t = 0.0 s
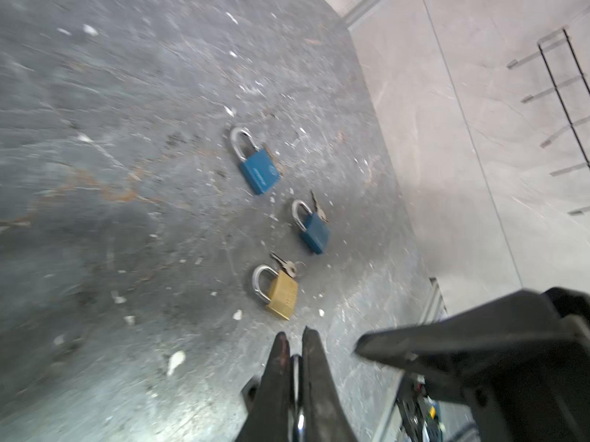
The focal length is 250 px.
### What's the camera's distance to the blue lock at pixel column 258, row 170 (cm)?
24.0

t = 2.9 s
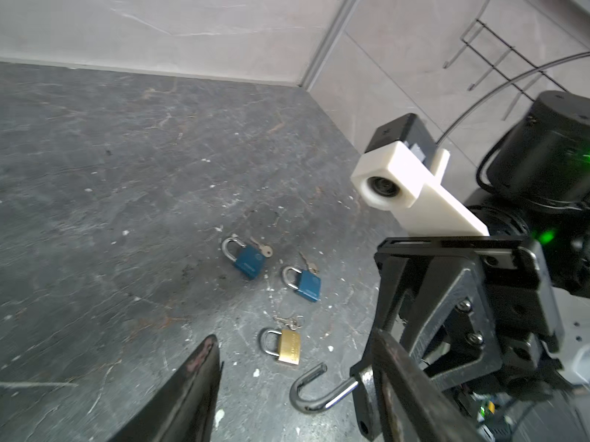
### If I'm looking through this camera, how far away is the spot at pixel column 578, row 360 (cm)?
31.1

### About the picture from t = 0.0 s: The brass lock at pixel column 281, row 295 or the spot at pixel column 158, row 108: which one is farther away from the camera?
brass lock at pixel column 281, row 295

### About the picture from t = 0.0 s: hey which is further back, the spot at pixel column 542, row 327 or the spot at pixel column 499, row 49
spot at pixel column 499, row 49

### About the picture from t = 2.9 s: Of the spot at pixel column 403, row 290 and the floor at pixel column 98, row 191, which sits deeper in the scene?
floor at pixel column 98, row 191

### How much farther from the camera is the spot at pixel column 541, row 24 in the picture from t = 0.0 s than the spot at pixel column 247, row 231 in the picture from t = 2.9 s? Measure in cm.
9.0

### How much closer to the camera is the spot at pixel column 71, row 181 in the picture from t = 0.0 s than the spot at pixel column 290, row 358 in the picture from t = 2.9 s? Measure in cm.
16.8

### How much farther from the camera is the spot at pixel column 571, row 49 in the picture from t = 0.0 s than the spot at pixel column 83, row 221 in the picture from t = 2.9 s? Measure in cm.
17.3

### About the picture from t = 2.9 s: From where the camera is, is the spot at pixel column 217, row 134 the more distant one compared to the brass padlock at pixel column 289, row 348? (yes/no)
Yes.

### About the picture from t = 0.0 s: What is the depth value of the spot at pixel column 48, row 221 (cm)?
13.2

